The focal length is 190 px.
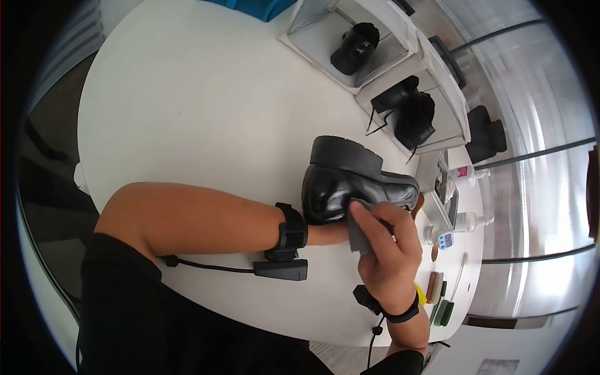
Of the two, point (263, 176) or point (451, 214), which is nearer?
point (263, 176)

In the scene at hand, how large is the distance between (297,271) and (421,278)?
18.84 inches

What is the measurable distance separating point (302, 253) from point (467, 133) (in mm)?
420

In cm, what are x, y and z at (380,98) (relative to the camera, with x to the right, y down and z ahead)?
(15.9, -20.9, 36.4)

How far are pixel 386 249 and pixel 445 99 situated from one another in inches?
12.27

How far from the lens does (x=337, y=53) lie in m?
0.34

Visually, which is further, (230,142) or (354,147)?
(230,142)

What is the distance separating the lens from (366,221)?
18.5cm

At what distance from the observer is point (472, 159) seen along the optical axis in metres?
1.30

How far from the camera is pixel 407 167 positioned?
0.46 meters

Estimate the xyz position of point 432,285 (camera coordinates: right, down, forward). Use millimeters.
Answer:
(395, 293, 466)

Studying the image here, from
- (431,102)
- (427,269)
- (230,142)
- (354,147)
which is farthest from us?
(427,269)

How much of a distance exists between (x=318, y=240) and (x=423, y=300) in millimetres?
458

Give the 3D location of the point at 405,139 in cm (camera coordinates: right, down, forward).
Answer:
(24.4, -13.8, 42.6)

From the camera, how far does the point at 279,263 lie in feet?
0.74

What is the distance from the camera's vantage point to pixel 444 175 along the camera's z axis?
19.11 inches

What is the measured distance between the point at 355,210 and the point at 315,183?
0.181ft

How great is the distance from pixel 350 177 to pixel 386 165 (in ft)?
0.80

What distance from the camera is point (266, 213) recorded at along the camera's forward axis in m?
0.20

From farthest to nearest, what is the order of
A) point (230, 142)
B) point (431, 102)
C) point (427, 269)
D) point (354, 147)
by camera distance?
point (427, 269) > point (431, 102) > point (230, 142) > point (354, 147)

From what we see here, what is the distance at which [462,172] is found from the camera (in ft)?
1.81

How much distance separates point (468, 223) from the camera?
505mm
